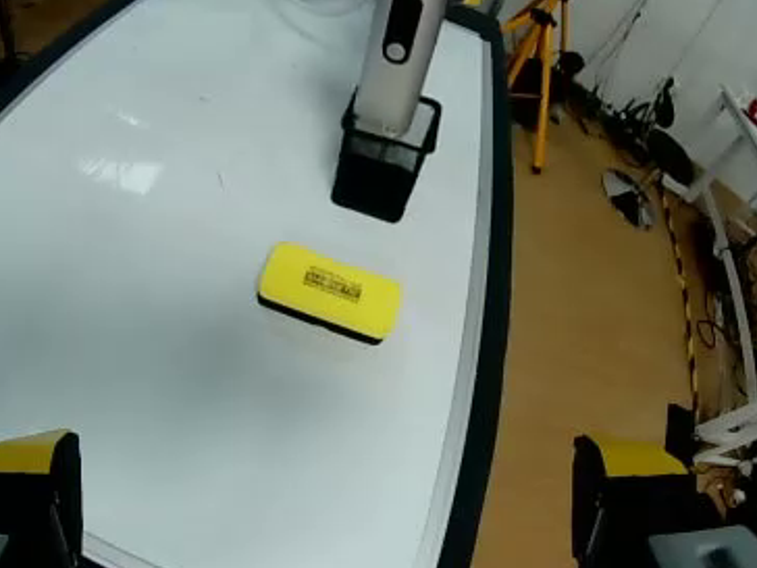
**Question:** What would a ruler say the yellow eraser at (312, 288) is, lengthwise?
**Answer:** about 0.109 m

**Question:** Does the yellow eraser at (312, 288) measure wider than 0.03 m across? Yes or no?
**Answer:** yes

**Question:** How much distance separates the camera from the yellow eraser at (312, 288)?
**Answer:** about 0.341 m

